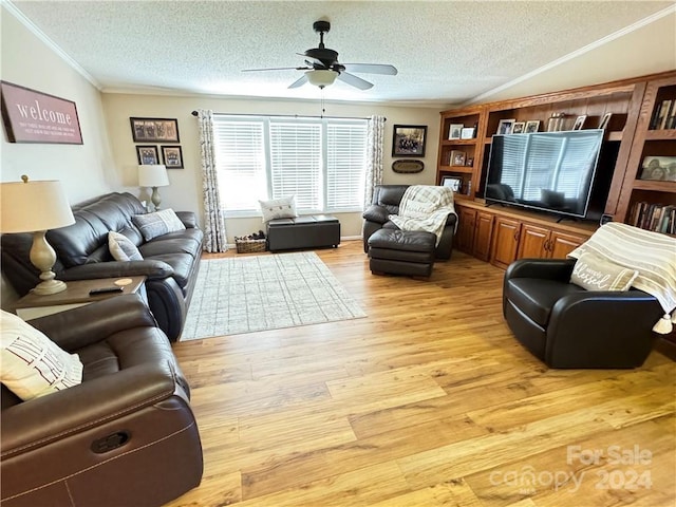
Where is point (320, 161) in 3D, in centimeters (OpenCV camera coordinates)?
(-29, -154, 545)

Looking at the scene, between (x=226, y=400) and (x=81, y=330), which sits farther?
(x=226, y=400)

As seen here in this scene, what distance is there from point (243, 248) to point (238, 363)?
2856 millimetres

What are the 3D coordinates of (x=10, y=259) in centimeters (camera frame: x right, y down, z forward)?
(-210, 4, 210)

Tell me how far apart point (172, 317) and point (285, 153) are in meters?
3.45

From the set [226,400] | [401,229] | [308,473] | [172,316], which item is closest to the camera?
[308,473]

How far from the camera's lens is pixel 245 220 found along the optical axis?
533 cm

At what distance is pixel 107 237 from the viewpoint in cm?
289

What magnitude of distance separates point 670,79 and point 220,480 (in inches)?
163

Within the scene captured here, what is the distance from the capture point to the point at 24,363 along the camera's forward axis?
1181mm

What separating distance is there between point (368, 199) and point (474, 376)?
153 inches

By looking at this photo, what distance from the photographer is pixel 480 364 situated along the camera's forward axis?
2.36 metres

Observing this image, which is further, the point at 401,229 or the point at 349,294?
the point at 401,229

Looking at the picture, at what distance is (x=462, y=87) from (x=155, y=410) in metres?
5.02

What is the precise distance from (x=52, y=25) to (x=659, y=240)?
4943 mm

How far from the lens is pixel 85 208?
119 inches

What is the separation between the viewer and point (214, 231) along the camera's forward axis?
5.03 meters

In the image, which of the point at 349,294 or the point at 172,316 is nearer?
the point at 172,316

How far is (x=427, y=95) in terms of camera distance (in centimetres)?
500

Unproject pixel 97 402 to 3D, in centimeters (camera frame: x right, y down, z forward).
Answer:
(-84, 52, 115)

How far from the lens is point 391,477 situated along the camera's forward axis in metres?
1.54

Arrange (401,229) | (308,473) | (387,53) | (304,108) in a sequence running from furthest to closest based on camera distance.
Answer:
(304,108)
(401,229)
(387,53)
(308,473)

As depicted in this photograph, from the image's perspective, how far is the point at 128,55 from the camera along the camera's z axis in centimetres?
323
